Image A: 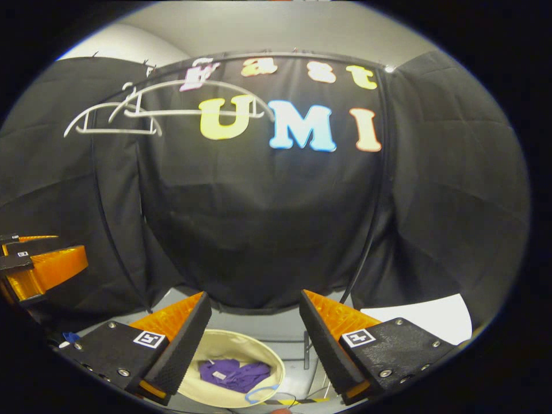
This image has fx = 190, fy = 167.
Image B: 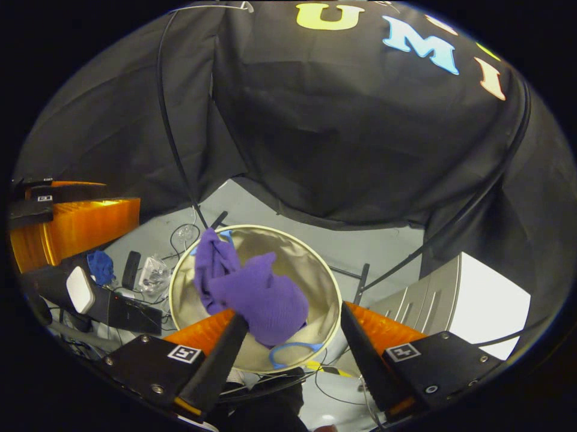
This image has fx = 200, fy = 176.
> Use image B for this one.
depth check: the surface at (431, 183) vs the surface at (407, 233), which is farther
That would be the surface at (407, 233).
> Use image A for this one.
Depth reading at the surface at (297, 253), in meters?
About 0.919 meters.
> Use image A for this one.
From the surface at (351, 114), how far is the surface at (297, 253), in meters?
Roughly 0.896 meters.
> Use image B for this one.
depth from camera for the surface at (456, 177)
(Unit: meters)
About 0.639 meters from the camera.
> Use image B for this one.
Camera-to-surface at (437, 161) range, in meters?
Around 0.620 meters.
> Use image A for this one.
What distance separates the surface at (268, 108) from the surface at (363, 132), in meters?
Straight line: 0.520 meters.
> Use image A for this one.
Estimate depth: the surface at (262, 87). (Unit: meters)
The depth is 0.836 meters.
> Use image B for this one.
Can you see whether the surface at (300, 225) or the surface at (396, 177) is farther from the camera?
The surface at (300, 225) is the more distant one.
